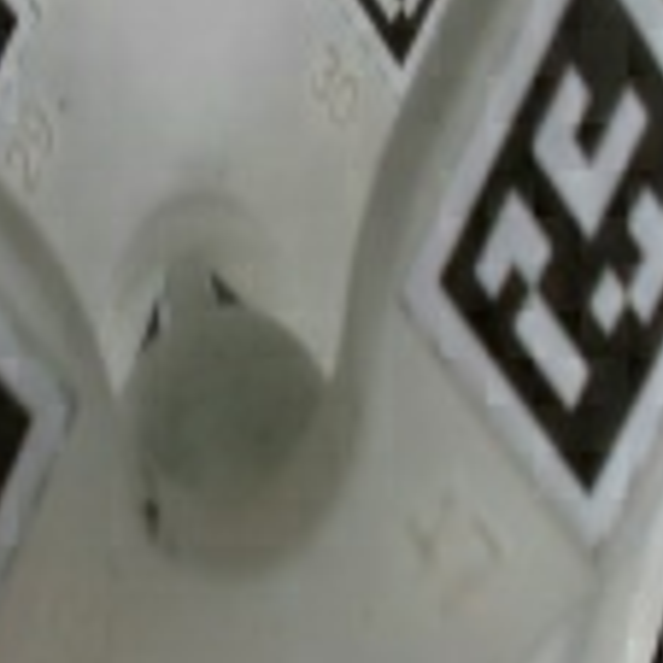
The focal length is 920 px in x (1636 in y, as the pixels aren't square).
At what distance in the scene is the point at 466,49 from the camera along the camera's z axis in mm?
86

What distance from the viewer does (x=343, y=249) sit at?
19.4 cm

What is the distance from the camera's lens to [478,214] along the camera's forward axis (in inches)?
3.42

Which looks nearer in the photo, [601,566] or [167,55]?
[601,566]

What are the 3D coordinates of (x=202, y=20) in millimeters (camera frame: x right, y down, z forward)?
(-25, -34, 182)

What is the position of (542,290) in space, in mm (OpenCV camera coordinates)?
(19, -2, 89)

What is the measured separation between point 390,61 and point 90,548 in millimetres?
121

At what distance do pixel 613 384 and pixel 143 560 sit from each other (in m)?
0.045

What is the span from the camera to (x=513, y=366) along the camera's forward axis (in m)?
0.089

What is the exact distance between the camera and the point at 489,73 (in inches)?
3.36

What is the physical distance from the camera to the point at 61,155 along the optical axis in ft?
0.588

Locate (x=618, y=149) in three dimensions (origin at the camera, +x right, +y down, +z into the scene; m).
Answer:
(0.026, -0.009, 0.089)

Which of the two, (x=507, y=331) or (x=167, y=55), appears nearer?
(x=507, y=331)

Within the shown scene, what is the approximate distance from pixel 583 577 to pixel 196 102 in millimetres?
111

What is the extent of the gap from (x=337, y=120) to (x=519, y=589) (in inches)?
4.19

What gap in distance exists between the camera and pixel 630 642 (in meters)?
0.206

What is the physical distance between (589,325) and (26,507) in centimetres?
5.3

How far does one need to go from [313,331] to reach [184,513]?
10.8 centimetres

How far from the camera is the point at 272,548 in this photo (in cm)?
8.8

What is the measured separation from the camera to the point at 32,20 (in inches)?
6.87

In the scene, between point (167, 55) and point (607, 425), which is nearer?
point (607, 425)
